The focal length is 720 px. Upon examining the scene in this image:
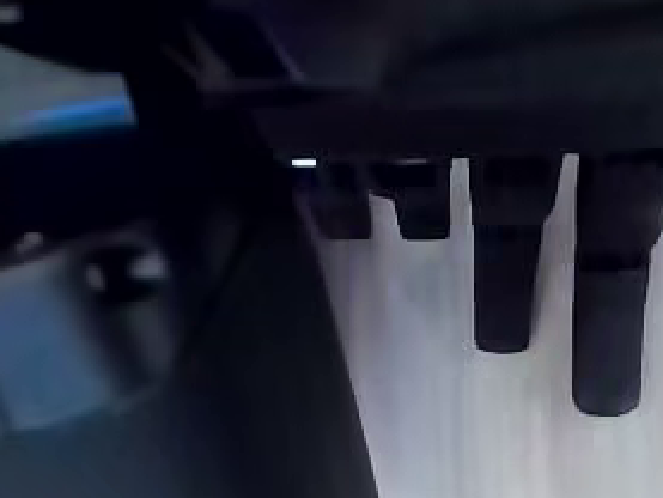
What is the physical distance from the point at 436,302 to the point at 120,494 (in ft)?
0.41

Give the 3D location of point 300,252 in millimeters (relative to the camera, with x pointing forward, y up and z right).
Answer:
(67, 0, -3)

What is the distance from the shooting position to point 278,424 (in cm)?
6.0

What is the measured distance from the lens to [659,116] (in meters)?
0.06

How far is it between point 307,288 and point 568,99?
0.092 feet

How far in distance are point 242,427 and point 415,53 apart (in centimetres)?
3.1

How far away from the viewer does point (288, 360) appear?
0.206 feet

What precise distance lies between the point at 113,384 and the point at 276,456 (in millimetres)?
15

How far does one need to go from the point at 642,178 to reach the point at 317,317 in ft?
0.21

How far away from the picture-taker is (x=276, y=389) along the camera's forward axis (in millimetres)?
61

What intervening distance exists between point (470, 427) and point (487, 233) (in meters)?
0.06

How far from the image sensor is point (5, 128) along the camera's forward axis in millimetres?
55

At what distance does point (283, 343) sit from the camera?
0.203 feet

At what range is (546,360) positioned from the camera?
0.15 meters

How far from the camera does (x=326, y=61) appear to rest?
5.4 cm

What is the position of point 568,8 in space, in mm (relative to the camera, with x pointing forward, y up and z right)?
(48, 16, 16)

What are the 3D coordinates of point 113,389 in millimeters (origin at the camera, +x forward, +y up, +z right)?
(52, -10, -15)

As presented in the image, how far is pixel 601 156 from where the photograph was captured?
4.16 inches
